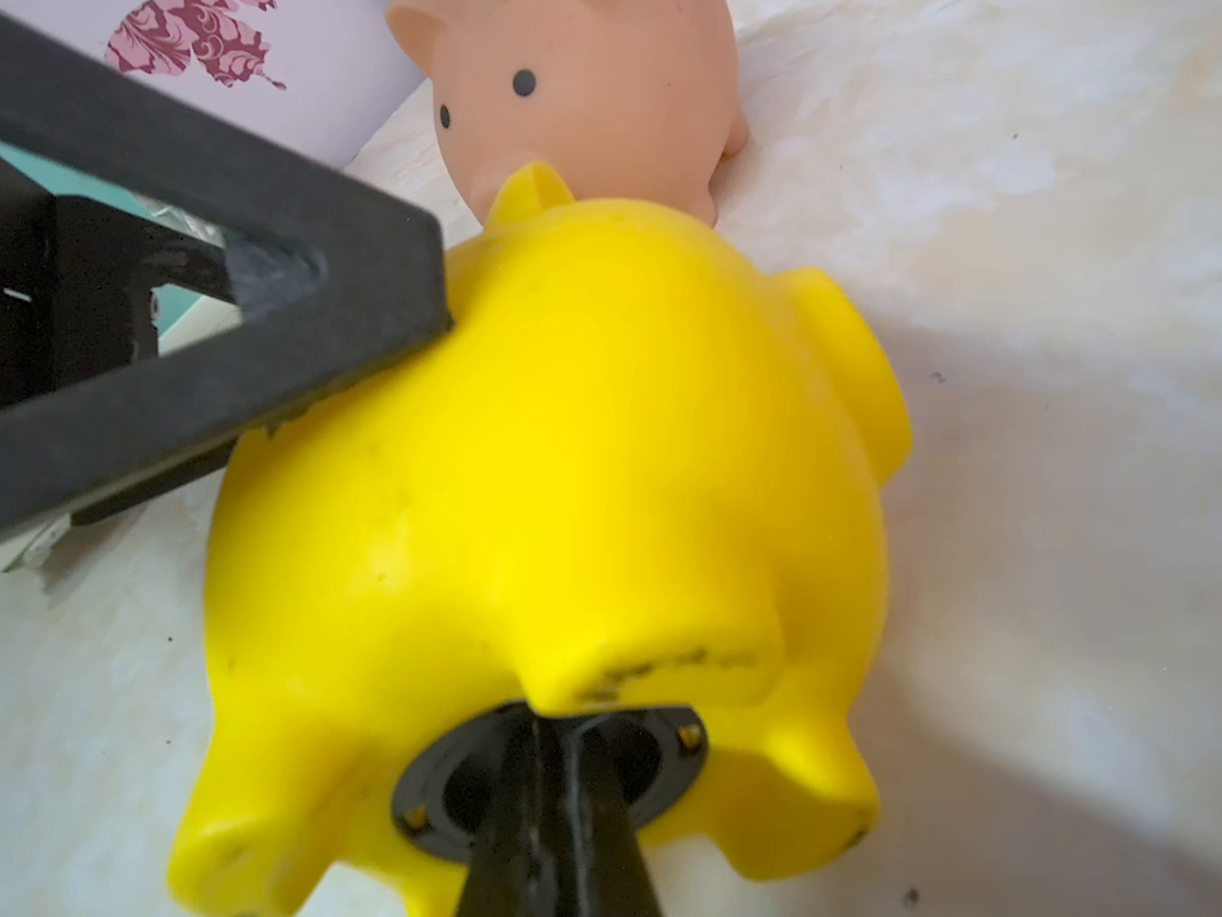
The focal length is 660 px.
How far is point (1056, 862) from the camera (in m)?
0.10
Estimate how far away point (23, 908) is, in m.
0.22
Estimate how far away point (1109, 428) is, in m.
0.13
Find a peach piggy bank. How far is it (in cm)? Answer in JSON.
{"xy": [578, 61], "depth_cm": 19.4}
